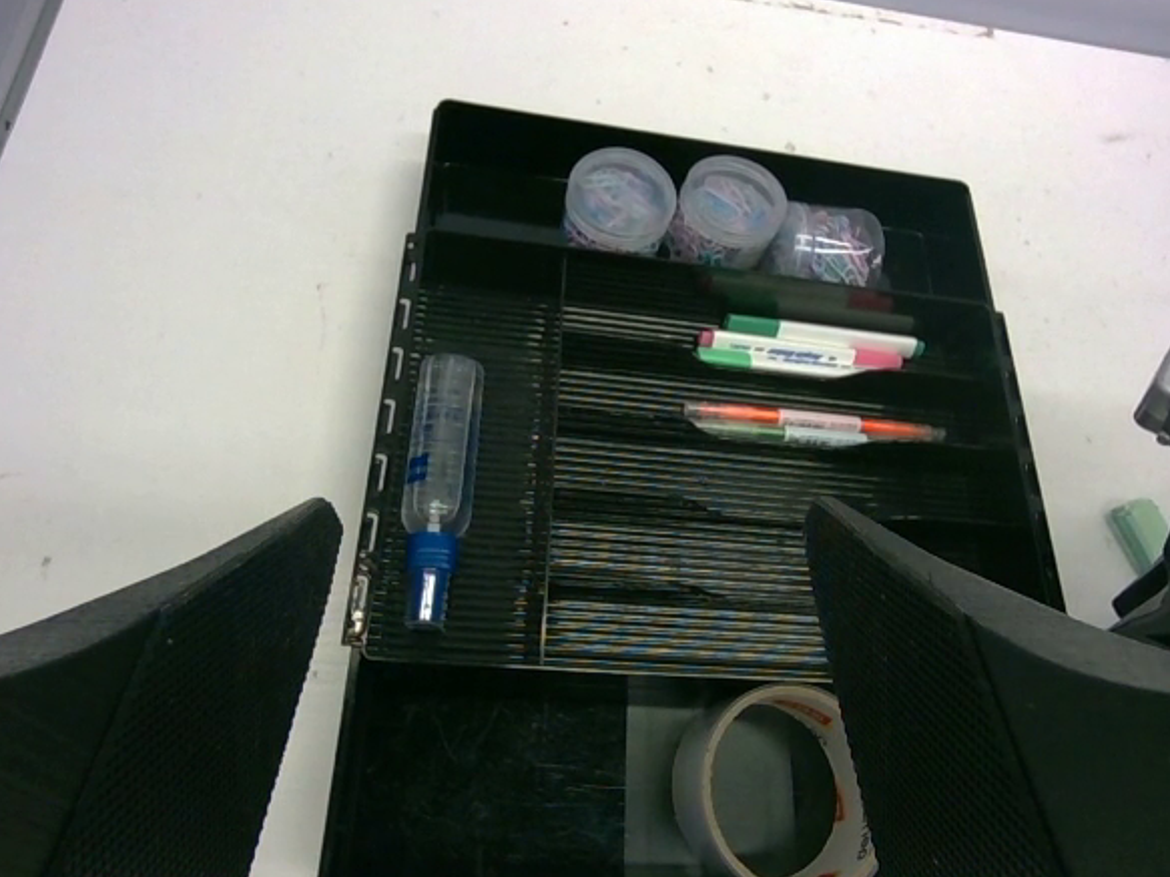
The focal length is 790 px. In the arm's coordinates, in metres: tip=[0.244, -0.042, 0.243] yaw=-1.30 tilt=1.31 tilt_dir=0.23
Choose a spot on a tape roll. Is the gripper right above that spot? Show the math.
Tape roll: pixel (843, 865)
Going straight down, the gripper lands at: (496, 705)
Error right in the image ~ 0.146 m
Error up in the image ~ -0.064 m
Image right, in the arm's axes = (cos(yaw), sin(yaw)) = (cos(-1.30), sin(-1.30)) = (0.267, -0.964)
Image up, in the arm's axes = (-sin(yaw), cos(yaw)) = (0.964, 0.267)
Move = error right * image right + error up * image up = 0.146 * (0.267, -0.964) + (-0.064) * (0.964, 0.267) = (-0.023, -0.158) m
New position = tip + move = (0.244, -0.042) + (-0.023, -0.158) = (0.221, -0.200) m
Distance to move = sqrt((-0.023)**2 + (-0.158)**2) = 0.160 m
Lined up (within 0.02 m)? 0.160 >= 0.02, so no
